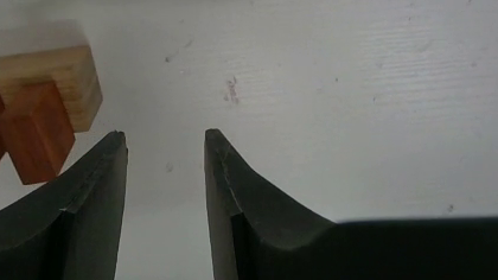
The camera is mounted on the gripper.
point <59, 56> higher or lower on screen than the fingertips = higher
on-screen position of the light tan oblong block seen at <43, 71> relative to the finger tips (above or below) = above
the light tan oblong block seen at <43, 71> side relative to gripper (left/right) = left
